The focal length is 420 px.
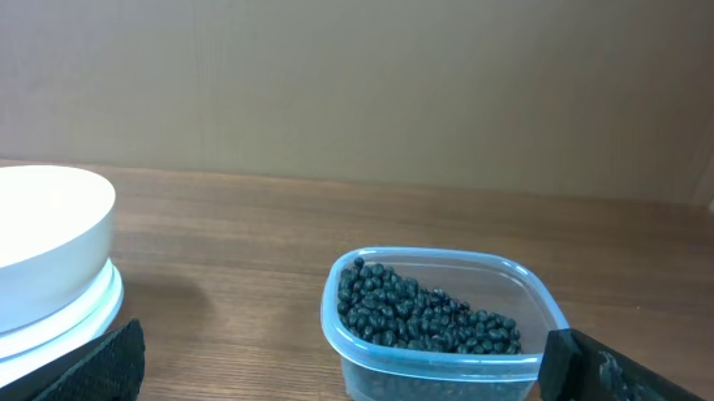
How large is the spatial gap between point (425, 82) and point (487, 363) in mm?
422

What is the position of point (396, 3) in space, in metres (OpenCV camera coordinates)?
(0.051, -0.252, 0.534)

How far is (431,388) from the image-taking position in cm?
25.8

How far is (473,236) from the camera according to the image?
20.43 inches

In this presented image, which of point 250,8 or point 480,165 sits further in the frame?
point 480,165

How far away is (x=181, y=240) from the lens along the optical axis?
1.519 ft

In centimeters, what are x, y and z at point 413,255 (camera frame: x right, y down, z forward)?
(4.5, 4.4, 34.1)

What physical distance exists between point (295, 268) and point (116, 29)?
1.338 ft

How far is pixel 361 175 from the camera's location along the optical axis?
63.8 centimetres

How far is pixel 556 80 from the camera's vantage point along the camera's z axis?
0.58 m

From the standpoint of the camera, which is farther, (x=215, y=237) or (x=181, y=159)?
(x=181, y=159)

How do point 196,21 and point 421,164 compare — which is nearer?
point 196,21

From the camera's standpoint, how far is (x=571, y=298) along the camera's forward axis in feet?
1.38

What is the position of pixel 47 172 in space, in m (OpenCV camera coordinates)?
(-0.271, -0.024, 0.362)

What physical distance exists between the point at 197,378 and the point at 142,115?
43.1 cm

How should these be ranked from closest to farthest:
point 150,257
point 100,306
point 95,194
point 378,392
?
1. point 378,392
2. point 100,306
3. point 95,194
4. point 150,257

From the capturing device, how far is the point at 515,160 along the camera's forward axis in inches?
24.75

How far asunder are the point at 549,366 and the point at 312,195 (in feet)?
1.64

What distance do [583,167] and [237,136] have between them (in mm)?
514

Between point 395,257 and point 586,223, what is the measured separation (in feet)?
1.19

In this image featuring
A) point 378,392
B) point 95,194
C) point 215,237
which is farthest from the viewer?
point 215,237

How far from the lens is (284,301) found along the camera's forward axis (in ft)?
1.27

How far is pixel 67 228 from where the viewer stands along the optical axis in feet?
1.20
